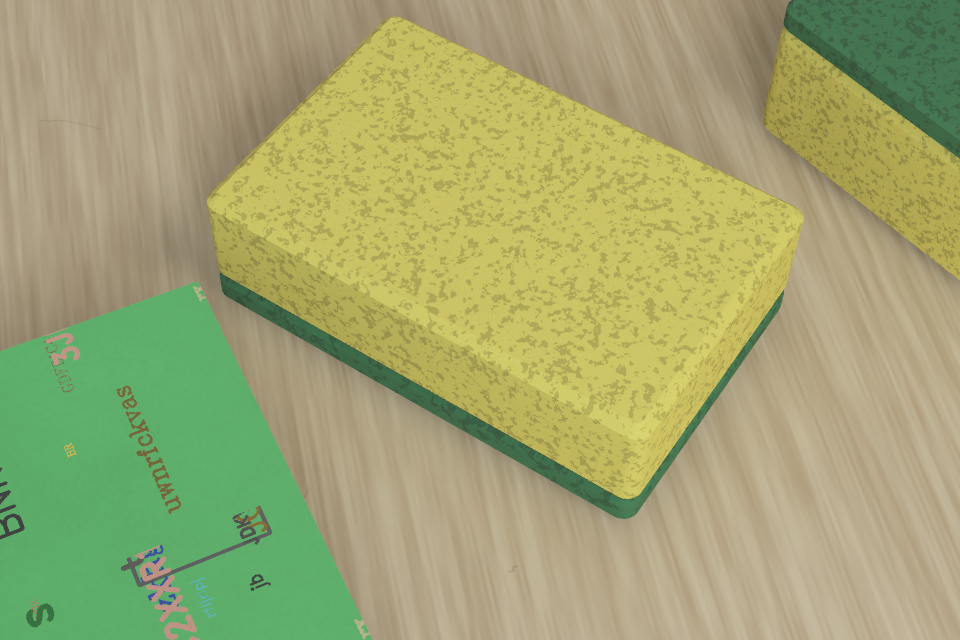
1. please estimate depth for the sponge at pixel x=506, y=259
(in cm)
30.0
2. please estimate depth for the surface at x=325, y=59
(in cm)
37.0
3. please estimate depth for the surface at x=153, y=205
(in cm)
34.4
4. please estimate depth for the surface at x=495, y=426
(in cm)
30.4
